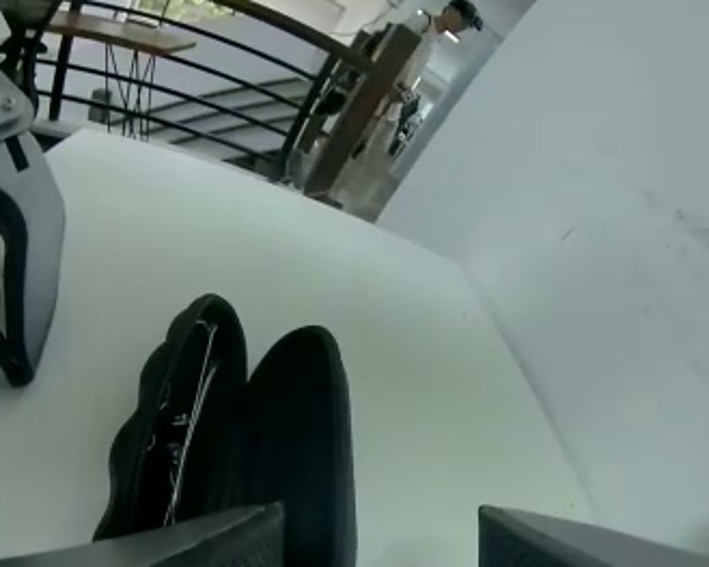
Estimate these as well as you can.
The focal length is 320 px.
<question>Please tell me the depth of point column 371, row 197 as seen from the camera. (in millimeters)</question>
<answer>It's 3340 millimeters away.</answer>
<question>How much further from the lens than point column 427, row 203 is point column 317, row 108? (in millimeters)</question>
<answer>That's about 1343 millimeters.</answer>
<question>Need to know if point column 408, row 354 is further from the camera than point column 348, row 115. (Y/N)</question>
<answer>N</answer>
<question>What's the z-distance of point column 401, row 333 from the camera? (in millimeters)</question>
<answer>327 millimeters from the camera.</answer>
